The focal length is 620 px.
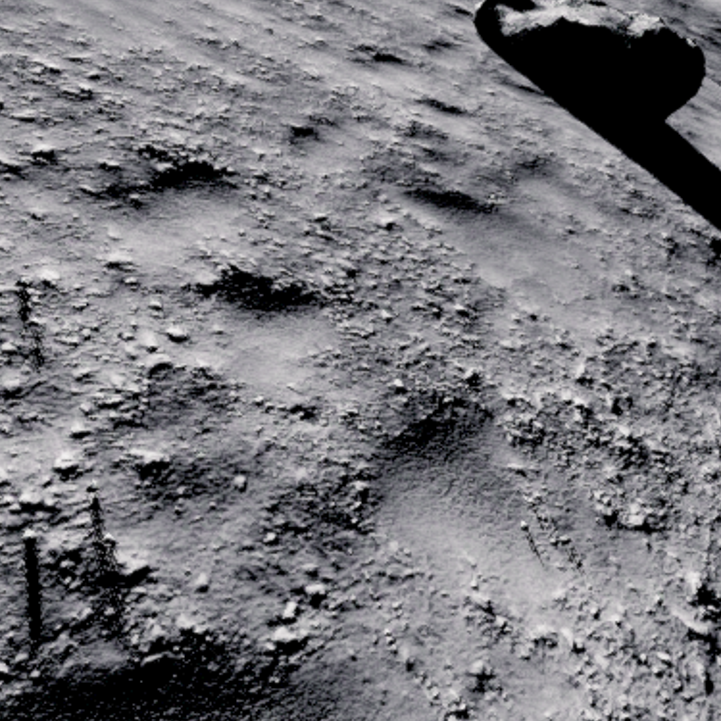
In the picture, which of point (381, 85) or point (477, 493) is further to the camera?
point (381, 85)

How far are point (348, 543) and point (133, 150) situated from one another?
8.70 ft

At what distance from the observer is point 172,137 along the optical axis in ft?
12.7

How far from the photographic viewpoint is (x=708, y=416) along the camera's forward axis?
456 cm

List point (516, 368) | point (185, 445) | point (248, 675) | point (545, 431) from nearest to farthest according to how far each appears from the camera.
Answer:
1. point (248, 675)
2. point (185, 445)
3. point (545, 431)
4. point (516, 368)

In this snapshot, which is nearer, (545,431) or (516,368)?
(545,431)

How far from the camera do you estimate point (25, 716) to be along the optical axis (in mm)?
1763

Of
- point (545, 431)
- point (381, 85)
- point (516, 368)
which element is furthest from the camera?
point (381, 85)

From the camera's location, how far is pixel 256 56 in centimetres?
534

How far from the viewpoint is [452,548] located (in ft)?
9.31

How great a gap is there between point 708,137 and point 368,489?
10241 millimetres

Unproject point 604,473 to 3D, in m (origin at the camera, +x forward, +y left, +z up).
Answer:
(3.65, -1.29, -0.58)

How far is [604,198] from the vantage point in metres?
6.48

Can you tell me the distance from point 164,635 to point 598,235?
5.10m

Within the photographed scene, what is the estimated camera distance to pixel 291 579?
240 cm

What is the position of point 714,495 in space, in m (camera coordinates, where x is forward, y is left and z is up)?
(3.98, -1.99, -0.73)

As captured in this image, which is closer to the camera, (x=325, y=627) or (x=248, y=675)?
(x=248, y=675)

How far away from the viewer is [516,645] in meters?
2.69

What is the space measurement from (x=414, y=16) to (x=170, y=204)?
22.7 ft

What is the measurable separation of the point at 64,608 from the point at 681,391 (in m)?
4.14

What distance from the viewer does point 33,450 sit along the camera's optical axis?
220cm

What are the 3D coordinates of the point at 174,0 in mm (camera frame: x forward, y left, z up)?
(5404, 1807, 3495)

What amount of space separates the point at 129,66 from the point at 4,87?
1.08m
